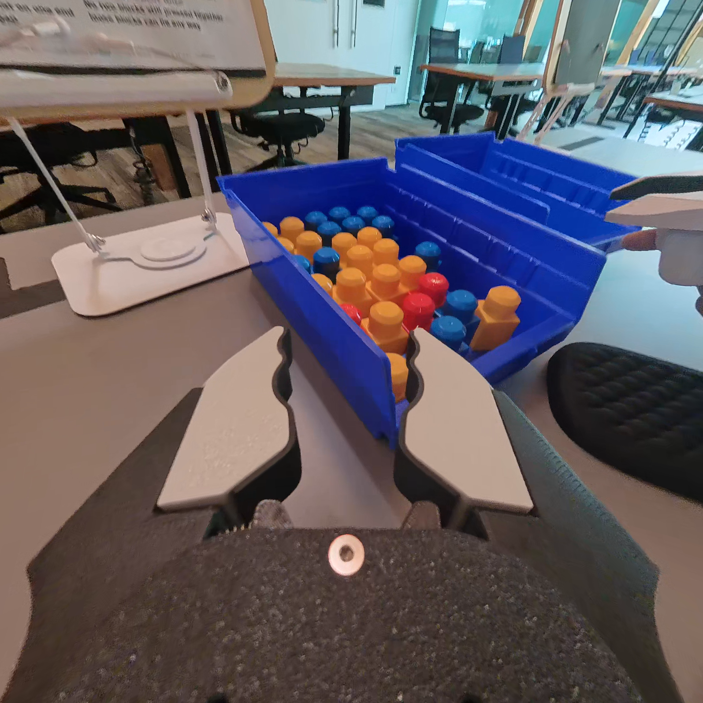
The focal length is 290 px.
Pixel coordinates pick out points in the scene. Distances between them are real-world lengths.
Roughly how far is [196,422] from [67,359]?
27.2 centimetres

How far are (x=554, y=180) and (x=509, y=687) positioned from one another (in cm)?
58.9

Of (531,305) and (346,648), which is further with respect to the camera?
(531,305)

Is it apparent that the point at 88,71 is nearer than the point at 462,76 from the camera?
Yes

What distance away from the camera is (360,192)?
380 millimetres

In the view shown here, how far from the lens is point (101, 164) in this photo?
2584 mm

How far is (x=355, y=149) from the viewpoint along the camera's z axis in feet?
11.23

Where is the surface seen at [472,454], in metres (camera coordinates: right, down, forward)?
(0.029, 0.025, 0.071)

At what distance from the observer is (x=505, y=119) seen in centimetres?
329.6

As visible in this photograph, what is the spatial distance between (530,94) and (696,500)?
16.846ft

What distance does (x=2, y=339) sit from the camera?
26.6 centimetres

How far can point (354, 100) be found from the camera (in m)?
1.75

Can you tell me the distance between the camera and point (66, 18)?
0.22 metres

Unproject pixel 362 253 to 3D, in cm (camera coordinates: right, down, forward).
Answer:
(1.1, -9.5, 28.7)

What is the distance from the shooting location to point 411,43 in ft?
16.13

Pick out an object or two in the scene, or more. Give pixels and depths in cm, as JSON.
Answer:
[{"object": "grey worktop", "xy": [114, 380], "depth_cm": 24.3}, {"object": "white stand", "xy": [152, 262], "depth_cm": 34.8}]

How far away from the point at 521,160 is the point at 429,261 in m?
0.35
